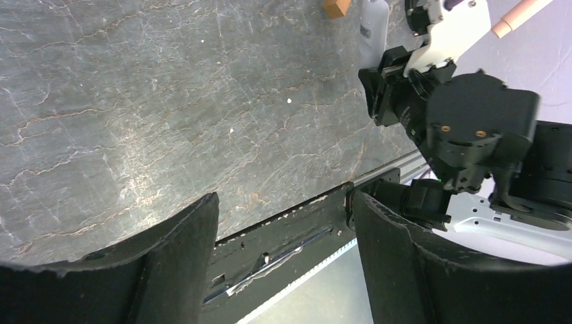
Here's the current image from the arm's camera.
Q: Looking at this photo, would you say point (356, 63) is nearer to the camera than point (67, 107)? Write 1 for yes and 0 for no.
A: 0
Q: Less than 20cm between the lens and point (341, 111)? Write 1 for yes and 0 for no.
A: 0
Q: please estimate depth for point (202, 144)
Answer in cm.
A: In camera coordinates, point (202, 144) has a depth of 30.6cm.
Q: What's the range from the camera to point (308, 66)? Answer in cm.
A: From where the picture was taken, point (308, 66) is about 40.5cm away.
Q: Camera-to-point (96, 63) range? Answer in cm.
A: From the lens, point (96, 63) is about 23.0cm away.
